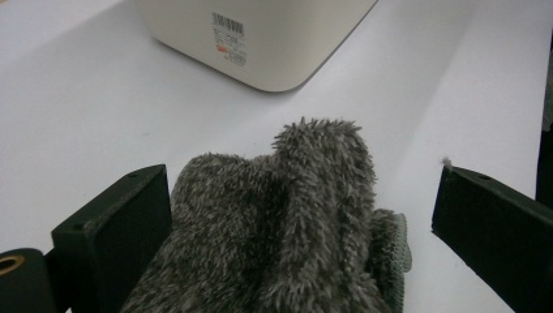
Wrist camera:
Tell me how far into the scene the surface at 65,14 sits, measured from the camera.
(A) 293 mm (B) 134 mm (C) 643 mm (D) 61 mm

A

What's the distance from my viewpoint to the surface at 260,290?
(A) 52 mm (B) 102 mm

B

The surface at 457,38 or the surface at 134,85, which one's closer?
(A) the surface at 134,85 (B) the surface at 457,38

A

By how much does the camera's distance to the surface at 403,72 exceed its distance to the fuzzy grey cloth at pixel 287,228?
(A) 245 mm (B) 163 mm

B

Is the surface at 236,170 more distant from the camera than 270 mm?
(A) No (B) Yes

A

